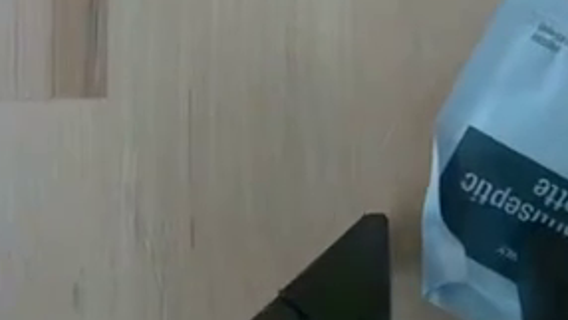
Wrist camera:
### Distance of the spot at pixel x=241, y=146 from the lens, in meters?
0.109 meters.

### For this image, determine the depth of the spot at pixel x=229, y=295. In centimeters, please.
11.1 centimeters.

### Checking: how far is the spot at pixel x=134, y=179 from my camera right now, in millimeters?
113 millimeters.

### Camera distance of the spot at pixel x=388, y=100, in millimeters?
103 millimeters.

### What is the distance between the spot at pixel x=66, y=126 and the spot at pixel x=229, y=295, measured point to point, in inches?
1.5 inches.

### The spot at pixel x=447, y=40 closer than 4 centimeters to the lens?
No.

